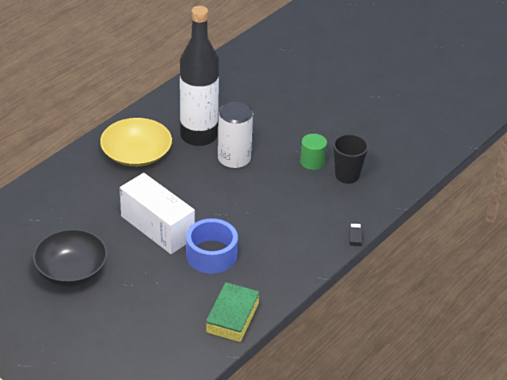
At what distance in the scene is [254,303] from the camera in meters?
2.129

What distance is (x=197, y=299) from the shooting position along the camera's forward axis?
2.167m

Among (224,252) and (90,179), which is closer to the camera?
(224,252)

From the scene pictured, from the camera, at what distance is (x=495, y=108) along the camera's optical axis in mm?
2600

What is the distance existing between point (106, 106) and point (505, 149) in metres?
1.314

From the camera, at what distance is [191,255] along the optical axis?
2208 mm

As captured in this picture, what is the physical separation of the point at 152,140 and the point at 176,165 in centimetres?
8.4

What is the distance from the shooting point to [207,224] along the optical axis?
88.49 inches

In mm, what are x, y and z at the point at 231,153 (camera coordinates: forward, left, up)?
(2399, 43, 72)

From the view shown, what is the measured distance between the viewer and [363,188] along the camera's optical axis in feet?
7.874

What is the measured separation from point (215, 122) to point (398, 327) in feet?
3.676

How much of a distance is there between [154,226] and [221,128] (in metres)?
0.257

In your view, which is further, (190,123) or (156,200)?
(190,123)

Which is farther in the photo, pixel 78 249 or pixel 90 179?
pixel 90 179

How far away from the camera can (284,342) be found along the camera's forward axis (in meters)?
3.286

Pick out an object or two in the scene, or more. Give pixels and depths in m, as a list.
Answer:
- cylinder [313, 151]: 2.404 m

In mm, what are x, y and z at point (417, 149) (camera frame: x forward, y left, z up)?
(2493, -334, 83)

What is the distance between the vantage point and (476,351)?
3.284 meters
